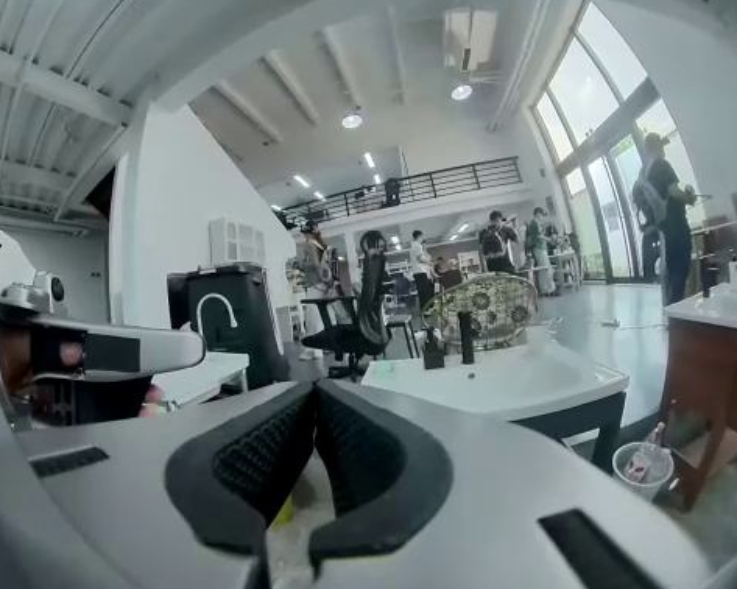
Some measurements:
Which has the lower depth value, the spot at (x=187, y=89) or the spot at (x=394, y=97)?
=> The spot at (x=187, y=89).
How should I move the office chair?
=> Roll it slowly by its backrest
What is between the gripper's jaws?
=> Something small and yellow, partly hidden
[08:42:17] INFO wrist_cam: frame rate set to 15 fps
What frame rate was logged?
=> The logged frame rate was 15 fps.
Tell me the distance between the camera and the sink located at (x=524, y=376).
=> About 63 cm.
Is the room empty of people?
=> No, several people are standing in the room.
From where this photo was taken, how far away is the spot at (x=356, y=75)?
=> About 399 cm.
The spot at (x=430, y=162) is how far from the camera?
=> About 558 cm.
